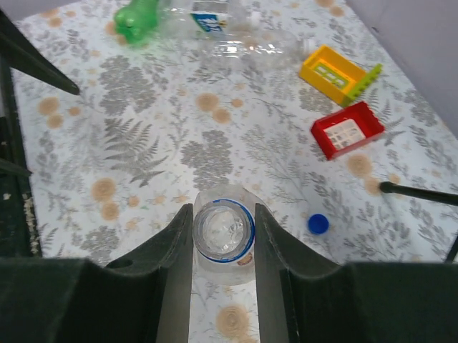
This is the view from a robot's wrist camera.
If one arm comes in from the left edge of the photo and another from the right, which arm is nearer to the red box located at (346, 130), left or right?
Right.
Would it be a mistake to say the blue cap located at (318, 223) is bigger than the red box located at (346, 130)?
Yes.
